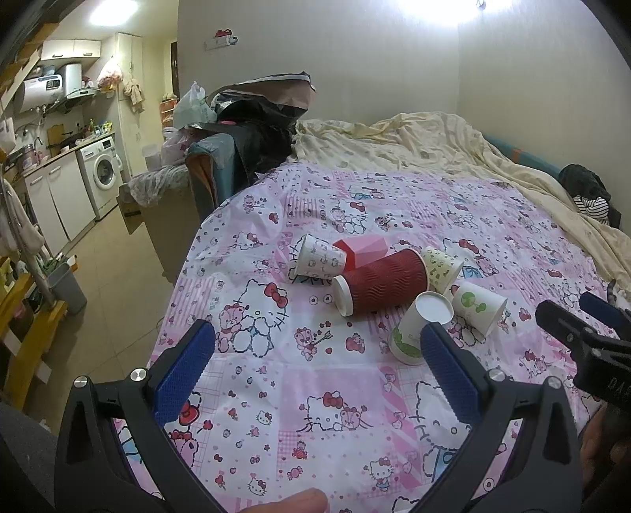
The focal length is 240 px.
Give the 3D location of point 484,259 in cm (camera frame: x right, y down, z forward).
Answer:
(37.1, 1.5, 44.5)

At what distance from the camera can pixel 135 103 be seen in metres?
1.83

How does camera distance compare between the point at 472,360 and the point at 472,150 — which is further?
the point at 472,150

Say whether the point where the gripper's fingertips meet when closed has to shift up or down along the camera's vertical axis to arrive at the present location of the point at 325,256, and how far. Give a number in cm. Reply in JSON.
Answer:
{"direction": "up", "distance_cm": 3.0}

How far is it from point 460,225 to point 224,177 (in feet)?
1.99

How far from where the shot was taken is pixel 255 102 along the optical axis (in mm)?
986

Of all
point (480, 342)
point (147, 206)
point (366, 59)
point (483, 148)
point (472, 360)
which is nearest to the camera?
point (472, 360)

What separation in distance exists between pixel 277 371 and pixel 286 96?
1.19m

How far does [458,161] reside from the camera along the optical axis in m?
1.11

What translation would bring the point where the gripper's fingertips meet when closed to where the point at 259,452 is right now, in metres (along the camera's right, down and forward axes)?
(-0.056, 0.159, 0.041)

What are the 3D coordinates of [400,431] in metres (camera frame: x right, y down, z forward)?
(0.088, 0.190, 0.195)

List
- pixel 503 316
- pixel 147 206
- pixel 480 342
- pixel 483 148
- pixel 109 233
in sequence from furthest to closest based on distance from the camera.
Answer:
pixel 109 233 → pixel 483 148 → pixel 147 206 → pixel 503 316 → pixel 480 342

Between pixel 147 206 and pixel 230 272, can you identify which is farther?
pixel 147 206

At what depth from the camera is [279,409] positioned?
0.735 ft

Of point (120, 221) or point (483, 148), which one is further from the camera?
point (120, 221)

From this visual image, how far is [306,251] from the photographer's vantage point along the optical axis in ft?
1.21

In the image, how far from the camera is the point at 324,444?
0.19m

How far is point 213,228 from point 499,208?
2.860 feet

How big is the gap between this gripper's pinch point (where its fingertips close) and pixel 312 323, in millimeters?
217

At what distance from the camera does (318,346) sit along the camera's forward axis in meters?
0.30

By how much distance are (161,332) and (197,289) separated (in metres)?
0.10

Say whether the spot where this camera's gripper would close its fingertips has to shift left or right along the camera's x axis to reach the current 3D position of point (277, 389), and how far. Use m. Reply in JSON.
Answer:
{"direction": "left", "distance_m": 0.046}

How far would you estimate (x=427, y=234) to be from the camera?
0.54 m

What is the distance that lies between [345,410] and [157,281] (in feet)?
4.17

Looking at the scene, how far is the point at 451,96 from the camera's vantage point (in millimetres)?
1376

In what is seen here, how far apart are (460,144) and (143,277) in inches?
81.63

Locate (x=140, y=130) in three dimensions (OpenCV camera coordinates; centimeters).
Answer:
(-222.7, -154.7, 216.3)
